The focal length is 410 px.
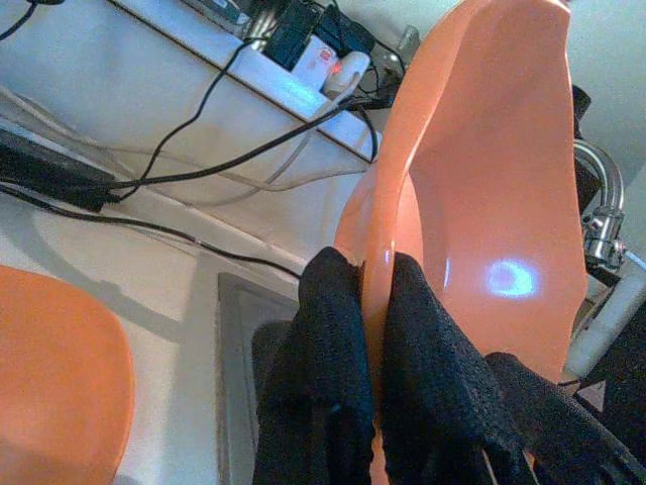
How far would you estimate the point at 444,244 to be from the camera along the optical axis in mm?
218

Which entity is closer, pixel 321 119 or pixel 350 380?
pixel 350 380

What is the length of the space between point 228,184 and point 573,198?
0.418 m

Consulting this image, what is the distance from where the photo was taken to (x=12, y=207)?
377mm

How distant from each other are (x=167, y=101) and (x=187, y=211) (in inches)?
5.40

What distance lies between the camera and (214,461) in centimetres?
24.7

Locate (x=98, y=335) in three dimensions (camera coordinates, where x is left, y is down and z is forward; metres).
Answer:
(0.148, 0.056, 0.266)

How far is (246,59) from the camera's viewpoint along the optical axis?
471 mm

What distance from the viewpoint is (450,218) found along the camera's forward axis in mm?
216

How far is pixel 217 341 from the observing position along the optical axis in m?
0.371

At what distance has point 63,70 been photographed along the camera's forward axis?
0.448m

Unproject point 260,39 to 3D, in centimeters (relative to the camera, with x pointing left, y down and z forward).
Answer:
(8.3, -27.6, 53.1)

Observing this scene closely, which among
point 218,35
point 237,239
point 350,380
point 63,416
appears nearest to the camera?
point 350,380

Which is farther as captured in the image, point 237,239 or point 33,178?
point 237,239

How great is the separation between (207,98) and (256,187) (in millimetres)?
126

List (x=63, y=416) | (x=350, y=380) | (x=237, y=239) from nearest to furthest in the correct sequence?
(x=350, y=380), (x=63, y=416), (x=237, y=239)

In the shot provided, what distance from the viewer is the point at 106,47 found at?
44.9cm

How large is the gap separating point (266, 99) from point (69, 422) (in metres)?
0.407

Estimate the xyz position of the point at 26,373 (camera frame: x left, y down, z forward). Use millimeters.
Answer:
(162, 67, 222)

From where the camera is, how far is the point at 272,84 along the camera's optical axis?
0.488 meters

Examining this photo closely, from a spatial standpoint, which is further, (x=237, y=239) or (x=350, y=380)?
(x=237, y=239)

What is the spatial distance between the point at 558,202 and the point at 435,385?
19.9 centimetres

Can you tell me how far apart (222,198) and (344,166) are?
0.171 m
